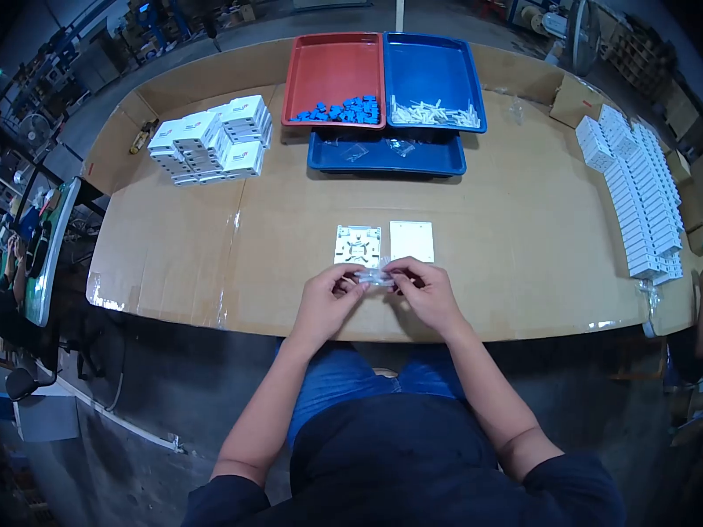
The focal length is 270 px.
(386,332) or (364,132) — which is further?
(364,132)

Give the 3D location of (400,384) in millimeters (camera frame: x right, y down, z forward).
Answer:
(93, 225, 465)

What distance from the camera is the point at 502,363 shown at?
3.208 ft

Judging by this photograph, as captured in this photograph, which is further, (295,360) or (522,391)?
(522,391)

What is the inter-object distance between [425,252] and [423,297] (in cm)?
16.6

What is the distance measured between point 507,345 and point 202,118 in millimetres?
1273

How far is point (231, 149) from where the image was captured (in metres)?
0.596

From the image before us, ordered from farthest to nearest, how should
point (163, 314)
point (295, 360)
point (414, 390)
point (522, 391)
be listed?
1. point (522, 391)
2. point (163, 314)
3. point (414, 390)
4. point (295, 360)

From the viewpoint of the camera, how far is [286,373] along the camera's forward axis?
0.360 m

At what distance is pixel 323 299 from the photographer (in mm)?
382

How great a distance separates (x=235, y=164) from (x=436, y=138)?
49.5 centimetres

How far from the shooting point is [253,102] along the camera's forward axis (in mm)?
531

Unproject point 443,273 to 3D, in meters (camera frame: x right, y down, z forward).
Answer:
(0.136, 0.015, 0.386)

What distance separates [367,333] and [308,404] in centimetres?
17.4

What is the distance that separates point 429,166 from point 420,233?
0.584 feet

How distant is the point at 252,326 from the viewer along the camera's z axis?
0.500m

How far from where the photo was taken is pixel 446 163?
585 mm

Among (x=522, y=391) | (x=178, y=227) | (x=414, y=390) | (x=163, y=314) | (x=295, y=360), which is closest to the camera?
(x=295, y=360)

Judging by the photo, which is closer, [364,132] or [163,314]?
[163,314]

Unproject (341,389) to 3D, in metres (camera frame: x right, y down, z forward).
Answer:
(-0.018, 0.234, 0.463)

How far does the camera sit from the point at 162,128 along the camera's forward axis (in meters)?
0.479

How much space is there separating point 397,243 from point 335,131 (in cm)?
32.5

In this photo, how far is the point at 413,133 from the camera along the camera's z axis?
599 mm
